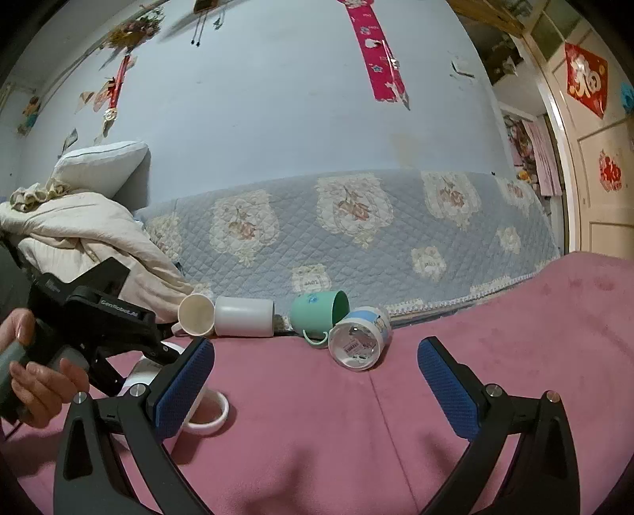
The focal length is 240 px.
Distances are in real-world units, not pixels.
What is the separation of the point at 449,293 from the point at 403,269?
129mm

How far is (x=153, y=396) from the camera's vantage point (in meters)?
0.062

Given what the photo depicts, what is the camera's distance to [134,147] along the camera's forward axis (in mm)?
595

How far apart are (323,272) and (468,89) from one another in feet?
2.975

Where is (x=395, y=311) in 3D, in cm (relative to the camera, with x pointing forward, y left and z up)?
(48.8, -16.5, -9.3)

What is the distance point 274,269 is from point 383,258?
264 millimetres

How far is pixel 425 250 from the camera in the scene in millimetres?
563

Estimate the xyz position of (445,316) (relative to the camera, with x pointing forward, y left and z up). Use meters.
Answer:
(0.442, -0.264, -0.102)

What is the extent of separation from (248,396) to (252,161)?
658mm

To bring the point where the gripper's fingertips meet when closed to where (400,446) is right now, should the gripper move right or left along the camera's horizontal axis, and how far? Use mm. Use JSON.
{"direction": "right", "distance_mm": 77}

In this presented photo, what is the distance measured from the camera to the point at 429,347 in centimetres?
9.9

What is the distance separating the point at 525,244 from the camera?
525mm

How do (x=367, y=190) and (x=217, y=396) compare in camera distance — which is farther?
(x=367, y=190)

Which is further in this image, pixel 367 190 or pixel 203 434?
pixel 367 190

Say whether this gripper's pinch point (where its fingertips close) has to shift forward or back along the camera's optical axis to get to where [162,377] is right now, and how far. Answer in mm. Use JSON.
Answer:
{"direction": "back", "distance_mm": 56}

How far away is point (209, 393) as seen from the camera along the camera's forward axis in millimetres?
234

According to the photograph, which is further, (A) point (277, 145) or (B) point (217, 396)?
(A) point (277, 145)

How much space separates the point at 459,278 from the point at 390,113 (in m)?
0.550

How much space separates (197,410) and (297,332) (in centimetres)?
25.2

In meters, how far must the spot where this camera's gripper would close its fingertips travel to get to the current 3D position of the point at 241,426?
0.159

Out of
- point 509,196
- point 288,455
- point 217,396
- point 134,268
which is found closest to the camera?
point 288,455

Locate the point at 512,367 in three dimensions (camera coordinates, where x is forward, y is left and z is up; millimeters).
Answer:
(202, -234, -121)

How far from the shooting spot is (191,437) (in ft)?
0.553

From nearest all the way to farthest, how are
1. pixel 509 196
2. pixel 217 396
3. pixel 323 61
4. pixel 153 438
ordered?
pixel 153 438 < pixel 217 396 < pixel 509 196 < pixel 323 61

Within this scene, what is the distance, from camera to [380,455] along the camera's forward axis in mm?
164

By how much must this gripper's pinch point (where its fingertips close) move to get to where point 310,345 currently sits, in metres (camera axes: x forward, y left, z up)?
(0.265, 0.011, -0.096)

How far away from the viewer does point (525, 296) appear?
1.290ft
